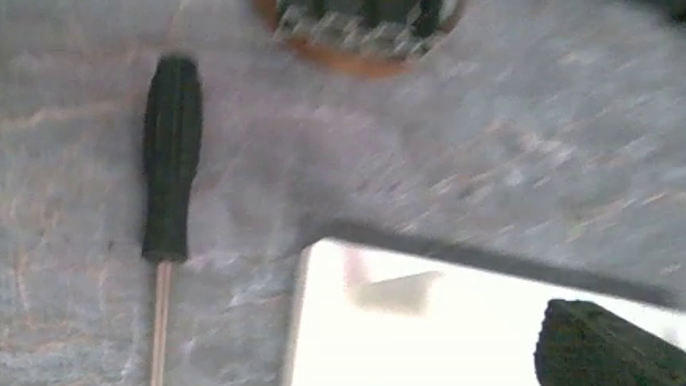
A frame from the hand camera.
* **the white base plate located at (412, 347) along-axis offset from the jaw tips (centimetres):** 8.9
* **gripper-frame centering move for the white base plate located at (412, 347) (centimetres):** right: 5.3, then down: 8.0
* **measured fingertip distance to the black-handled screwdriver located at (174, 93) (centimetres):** 14.5
